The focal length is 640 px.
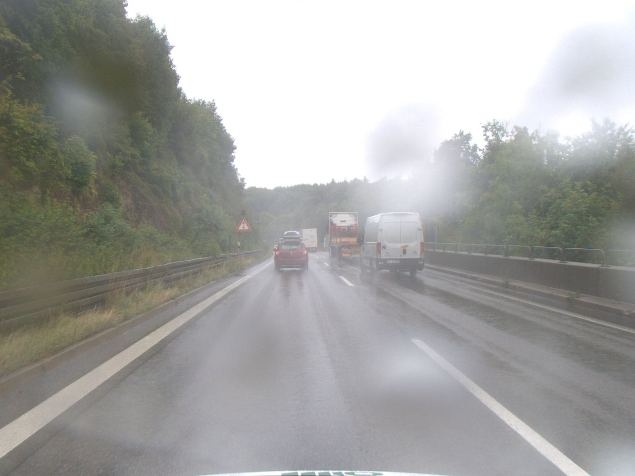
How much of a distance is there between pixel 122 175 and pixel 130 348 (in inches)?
1327

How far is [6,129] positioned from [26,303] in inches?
548

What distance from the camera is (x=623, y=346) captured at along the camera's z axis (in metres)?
9.34

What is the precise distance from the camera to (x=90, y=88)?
38759mm

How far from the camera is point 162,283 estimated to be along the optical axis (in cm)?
1549

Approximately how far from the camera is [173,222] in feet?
146

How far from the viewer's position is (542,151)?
31937mm

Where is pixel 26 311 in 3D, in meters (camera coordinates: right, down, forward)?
(-3.86, 0.93, 8.40)

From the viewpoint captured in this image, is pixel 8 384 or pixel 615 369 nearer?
pixel 8 384

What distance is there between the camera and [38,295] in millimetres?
8770

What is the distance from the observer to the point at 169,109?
5241 cm

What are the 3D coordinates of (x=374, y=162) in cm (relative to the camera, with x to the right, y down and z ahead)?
(454, -573, 5084)

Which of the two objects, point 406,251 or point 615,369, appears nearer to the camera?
point 615,369

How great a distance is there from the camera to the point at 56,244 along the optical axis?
17.0 meters

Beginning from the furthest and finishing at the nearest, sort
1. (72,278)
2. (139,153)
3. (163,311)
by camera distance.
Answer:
(139,153) → (163,311) → (72,278)

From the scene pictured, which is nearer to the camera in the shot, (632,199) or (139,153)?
(632,199)

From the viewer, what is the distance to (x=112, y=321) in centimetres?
1014

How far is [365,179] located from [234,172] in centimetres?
1125

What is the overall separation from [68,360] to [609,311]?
36.9 feet

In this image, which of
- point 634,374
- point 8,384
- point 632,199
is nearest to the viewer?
point 8,384

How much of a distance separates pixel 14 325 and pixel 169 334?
2.69m

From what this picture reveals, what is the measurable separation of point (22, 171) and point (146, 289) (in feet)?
31.8

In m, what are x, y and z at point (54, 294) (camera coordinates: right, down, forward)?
(-3.91, 0.80, 9.41)
